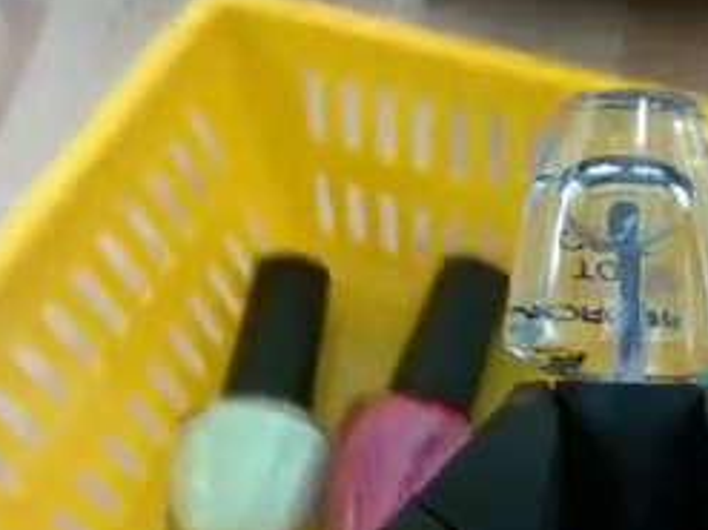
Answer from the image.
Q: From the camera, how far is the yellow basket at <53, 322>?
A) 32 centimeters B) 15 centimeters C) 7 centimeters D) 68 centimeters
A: B
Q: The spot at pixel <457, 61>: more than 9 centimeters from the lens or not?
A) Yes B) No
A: A
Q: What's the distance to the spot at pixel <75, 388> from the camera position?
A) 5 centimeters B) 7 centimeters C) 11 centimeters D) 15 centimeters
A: D
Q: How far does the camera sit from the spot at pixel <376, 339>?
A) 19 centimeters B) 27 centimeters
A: A
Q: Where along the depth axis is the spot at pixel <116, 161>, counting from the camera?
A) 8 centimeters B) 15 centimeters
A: B
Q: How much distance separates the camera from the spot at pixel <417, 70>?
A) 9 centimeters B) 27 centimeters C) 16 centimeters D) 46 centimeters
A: C
